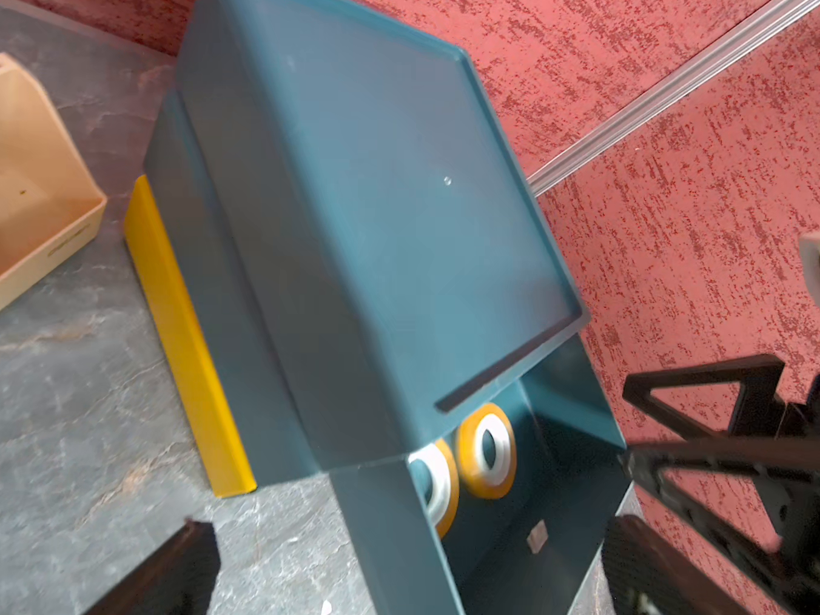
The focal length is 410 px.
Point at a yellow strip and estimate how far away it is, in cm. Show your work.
Pixel: (175, 318)
Opposite edges: (132, 195), (237, 494)
Apparent size = sqrt((237 - 132)^2 + (494 - 195)^2) = 317 px
True size: about 19.6 cm
Depth = focal length * true size / apparent size = 410 * 19.6 / 317 = 25.4 cm
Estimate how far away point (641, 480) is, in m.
0.177
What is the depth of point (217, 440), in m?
0.259
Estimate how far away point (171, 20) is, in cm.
39.4
